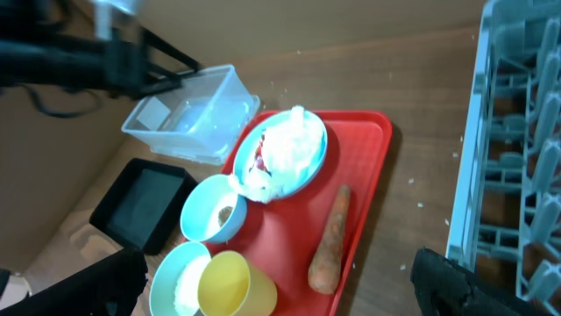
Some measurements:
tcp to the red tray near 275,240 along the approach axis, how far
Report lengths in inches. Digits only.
10.2
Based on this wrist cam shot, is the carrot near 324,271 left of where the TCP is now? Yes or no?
no
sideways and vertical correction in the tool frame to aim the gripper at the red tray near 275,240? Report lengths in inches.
left by 0.2, down by 8.5
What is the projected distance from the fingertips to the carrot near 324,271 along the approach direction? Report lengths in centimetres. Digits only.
17.0
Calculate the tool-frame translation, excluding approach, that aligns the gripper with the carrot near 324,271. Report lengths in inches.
right by 2.1, down by 7.2
